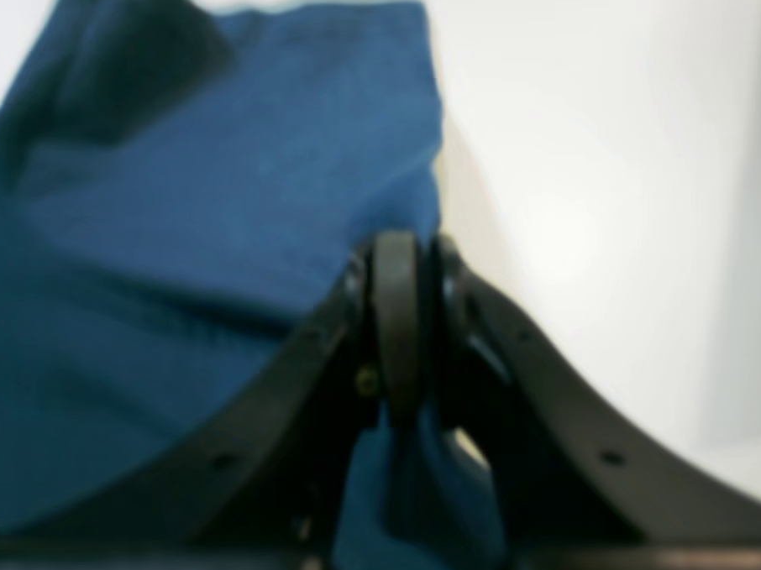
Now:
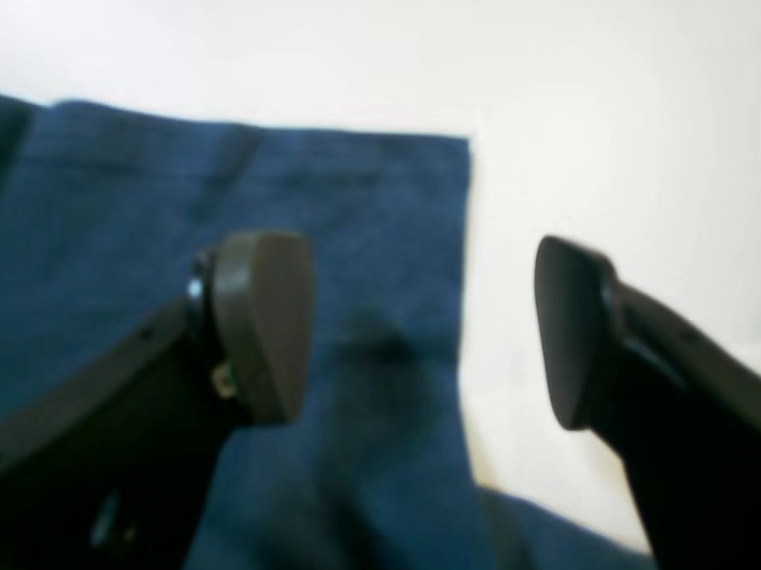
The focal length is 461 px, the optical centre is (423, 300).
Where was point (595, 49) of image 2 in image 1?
[504, 201]
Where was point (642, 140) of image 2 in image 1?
[555, 275]
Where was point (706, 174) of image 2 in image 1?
[622, 300]
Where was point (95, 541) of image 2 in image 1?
on the gripper
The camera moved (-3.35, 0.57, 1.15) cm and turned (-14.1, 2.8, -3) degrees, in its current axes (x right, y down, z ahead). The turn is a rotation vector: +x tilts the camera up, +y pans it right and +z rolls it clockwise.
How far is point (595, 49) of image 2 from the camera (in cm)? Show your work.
Match in image 1: (504, 201)
Lens distortion: small
Without the rotation = (504, 201) rotated by (14.1, -2.8, 3) degrees = (496, 79)
Shift in x = 496 − 595 = -99 px
Pixels from centre = 496 − 423 = 73 px
Depth = (focal length × move right − pixels from centre × move ahead) / shift = (461 × (-3.35) − 73 × 1.15) / (-99) = (-1544.35 − 83.95) / (-99) = -1628.3 / (-99) = 16.4 cm
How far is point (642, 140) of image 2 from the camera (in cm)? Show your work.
Match in image 1: (555, 275)
Lens distortion: small
Without the rotation = (555, 275) rotated by (14.1, -2.8, 3) degrees = (540, 165)
Shift in x = 540 − 642 = -102 px
Pixels from centre = 540 − 423 = 117 px
Depth = (focal length × move right − pixels from centre × move ahead) / shift = (461 × (-3.35) − 117 × 1.15) / (-102) = (-1544.35 − 134.55) / (-102) = -1678.9 / (-102) = 16.5 cm
